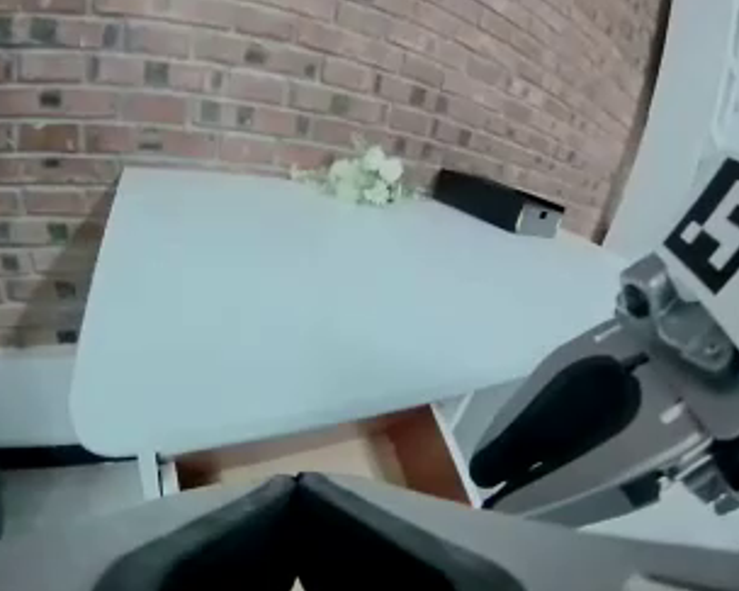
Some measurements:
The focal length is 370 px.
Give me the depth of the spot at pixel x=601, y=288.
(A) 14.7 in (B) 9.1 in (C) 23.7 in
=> (C) 23.7 in
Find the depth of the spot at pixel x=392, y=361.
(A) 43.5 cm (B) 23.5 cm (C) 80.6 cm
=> (B) 23.5 cm
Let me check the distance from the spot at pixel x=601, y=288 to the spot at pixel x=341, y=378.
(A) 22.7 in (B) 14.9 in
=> (A) 22.7 in
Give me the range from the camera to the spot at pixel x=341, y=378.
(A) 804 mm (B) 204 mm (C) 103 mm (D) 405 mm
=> (B) 204 mm
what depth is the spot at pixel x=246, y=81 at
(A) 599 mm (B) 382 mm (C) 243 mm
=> (A) 599 mm
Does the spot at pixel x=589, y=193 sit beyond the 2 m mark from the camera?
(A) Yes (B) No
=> (B) No
